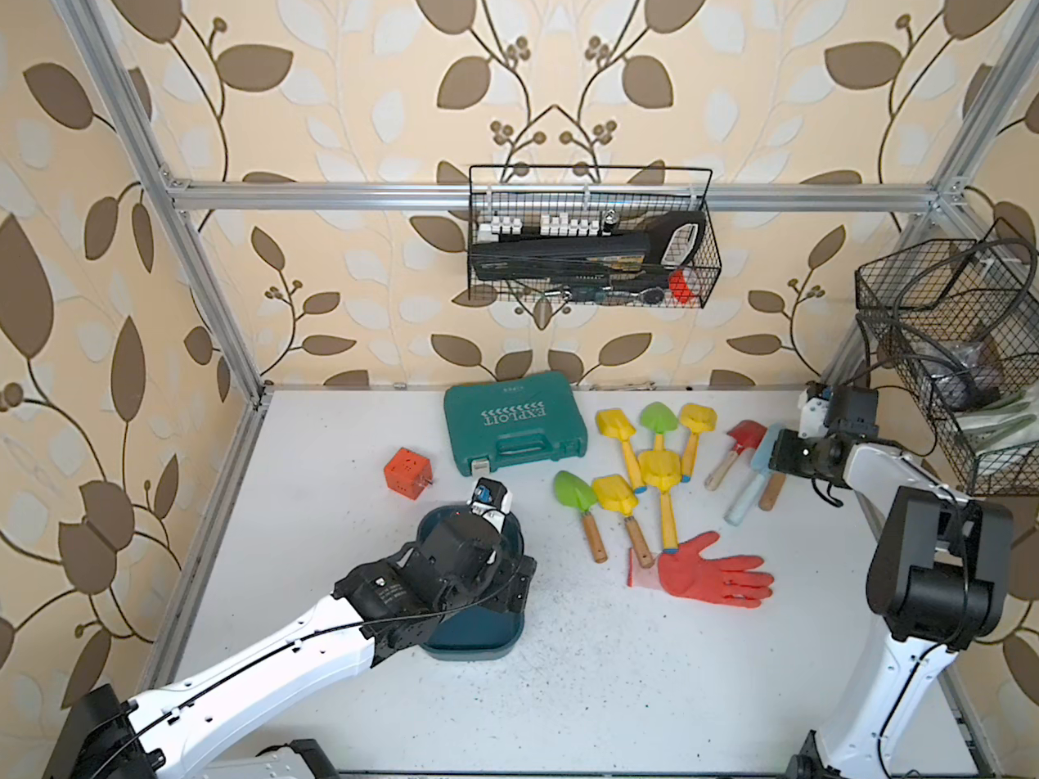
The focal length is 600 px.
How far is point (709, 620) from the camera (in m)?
0.917
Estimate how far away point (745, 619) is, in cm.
92.3
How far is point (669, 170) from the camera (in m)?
0.924
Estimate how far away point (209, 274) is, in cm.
104.9
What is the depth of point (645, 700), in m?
0.849
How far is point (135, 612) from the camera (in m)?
0.877
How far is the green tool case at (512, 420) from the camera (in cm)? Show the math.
Physical size ≈ 25.0 cm
Edge pixels: (447, 431), (577, 410)
Apparent size = √((577 − 447)² + (431 − 410)²) = 132 px
Distance from the camera = focal length × physical size ÷ apparent size = 600 × 25.0 ÷ 132 = 113.6 cm
